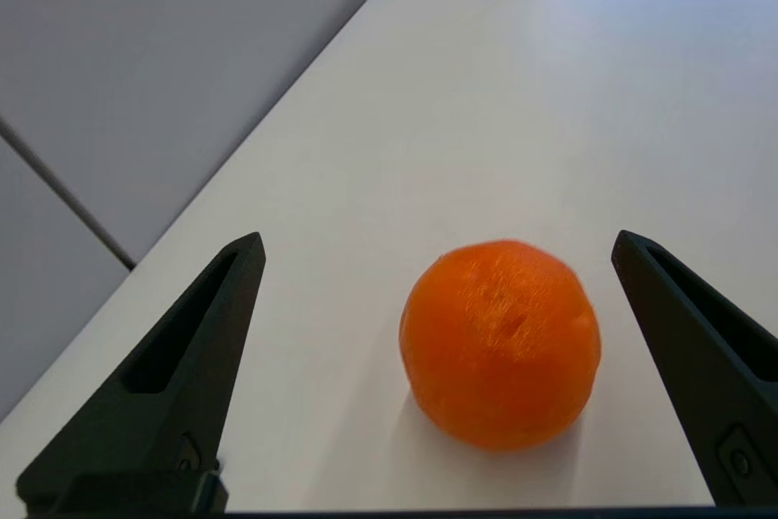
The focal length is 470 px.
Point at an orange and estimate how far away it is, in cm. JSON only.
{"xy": [500, 343], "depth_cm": 14.5}
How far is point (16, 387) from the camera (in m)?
0.217
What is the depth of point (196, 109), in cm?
27.7
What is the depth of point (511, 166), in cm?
29.4
